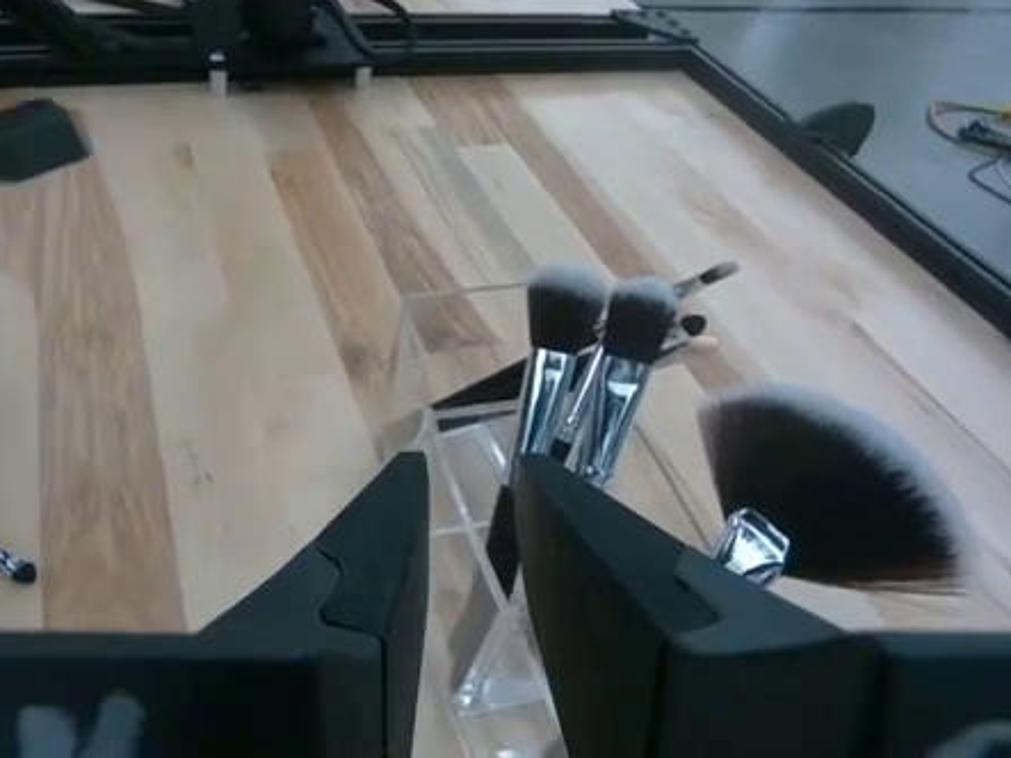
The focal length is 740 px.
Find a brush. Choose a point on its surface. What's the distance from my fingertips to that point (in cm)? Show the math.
Where the fingertips would meet: at (474, 477), depth ≈ 10.9 cm
Brush: at (838, 503), depth ≈ 17.1 cm
Ahead = object depth - fingertip depth = 17.1 - 10.9 = 6.2 cm
Right of the fingertips ≈ 9.1 cm
Down from the fingertips ≈ 1.7 cm
Total distance = sqrt(ahead^2 + right^2 + down^2) = sqrt(6.2^2 + 9.1^2 + 1.7^2) = 11.1 cm
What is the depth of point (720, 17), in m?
3.231
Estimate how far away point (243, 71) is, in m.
0.510
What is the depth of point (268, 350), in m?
0.348
